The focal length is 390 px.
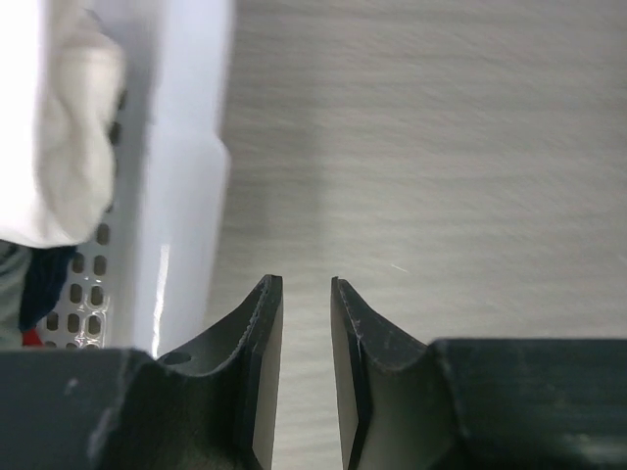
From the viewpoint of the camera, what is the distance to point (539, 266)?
0.235 meters

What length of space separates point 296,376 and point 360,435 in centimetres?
16.1

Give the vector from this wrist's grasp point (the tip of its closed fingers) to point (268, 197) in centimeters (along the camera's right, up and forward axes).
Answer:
(-2.0, 3.9, 4.7)

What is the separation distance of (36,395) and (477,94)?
0.221 meters

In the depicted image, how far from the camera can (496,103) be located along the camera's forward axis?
0.204m

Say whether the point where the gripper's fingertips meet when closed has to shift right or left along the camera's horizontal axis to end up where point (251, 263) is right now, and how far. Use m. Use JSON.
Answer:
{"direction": "left", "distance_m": 0.030}

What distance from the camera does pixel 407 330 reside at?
230 mm

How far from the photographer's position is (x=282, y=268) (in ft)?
0.679

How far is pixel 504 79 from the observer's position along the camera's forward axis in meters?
0.202

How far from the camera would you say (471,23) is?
0.192 meters

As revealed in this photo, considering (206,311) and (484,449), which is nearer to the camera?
(484,449)

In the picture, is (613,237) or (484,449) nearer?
(484,449)

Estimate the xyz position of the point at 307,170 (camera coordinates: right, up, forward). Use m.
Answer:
(-0.004, 0.034, 0.196)

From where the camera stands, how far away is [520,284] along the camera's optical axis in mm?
235

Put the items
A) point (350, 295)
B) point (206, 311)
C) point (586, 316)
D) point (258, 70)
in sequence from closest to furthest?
point (350, 295), point (258, 70), point (206, 311), point (586, 316)

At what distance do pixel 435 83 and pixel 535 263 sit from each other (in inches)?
4.95

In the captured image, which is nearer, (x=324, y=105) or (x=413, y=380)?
(x=413, y=380)

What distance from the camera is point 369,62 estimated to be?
0.188 metres

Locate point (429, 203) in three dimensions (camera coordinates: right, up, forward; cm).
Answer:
(6.3, 1.9, 21.2)

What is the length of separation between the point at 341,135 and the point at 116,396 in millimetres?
178

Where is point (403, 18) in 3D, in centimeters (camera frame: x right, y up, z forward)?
(4.3, 10.7, 18.6)

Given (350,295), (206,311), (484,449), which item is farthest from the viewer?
(206,311)

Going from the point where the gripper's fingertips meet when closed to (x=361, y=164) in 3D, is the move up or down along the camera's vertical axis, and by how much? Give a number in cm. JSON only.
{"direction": "up", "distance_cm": 5.6}

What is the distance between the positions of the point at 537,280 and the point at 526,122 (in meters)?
0.096

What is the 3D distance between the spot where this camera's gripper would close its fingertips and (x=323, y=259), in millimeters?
61

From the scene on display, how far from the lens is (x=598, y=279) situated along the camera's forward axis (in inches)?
9.64

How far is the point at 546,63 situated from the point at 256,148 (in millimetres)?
161
